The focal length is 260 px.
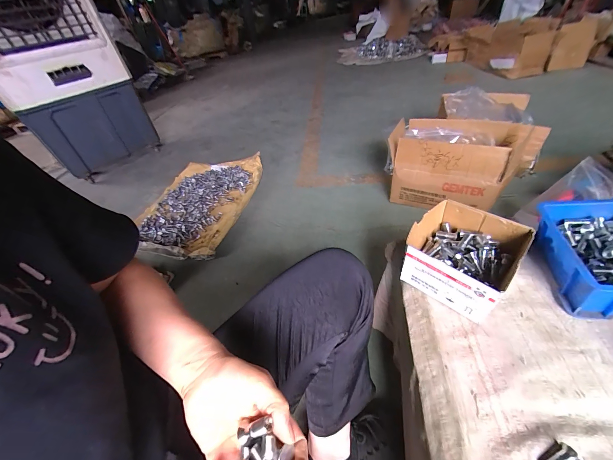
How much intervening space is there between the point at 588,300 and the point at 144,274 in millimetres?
573

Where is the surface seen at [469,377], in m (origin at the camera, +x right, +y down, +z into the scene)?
(0.205, 0.185, 0.327)

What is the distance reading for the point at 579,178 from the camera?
71.7 centimetres

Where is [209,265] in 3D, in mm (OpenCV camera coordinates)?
(-360, 131, 966)

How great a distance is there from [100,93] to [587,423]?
2436 mm

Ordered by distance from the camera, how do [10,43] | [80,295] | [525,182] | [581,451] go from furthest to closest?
1. [10,43]
2. [525,182]
3. [581,451]
4. [80,295]

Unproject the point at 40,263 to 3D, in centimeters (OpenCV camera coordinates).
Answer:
(-17.7, 2.2, 17.3)

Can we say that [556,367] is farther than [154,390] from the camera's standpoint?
Yes

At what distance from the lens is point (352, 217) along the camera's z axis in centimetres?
107.4

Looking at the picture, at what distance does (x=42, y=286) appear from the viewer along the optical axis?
0.173 m

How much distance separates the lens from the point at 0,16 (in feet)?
3.988

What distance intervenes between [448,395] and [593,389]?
164 mm

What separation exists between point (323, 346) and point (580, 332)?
1.132 feet

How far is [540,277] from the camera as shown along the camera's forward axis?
41.7 cm

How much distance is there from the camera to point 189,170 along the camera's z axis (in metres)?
1.559

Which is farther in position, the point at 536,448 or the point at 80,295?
the point at 536,448

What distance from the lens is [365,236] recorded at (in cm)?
99.7

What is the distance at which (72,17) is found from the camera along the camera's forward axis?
4.531ft

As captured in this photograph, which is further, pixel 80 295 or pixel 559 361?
pixel 559 361

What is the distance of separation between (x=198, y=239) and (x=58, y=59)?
130.2 cm

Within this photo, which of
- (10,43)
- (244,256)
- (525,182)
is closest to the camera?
(244,256)

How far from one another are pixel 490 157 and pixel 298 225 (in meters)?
0.715

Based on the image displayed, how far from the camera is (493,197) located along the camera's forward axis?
90.3cm
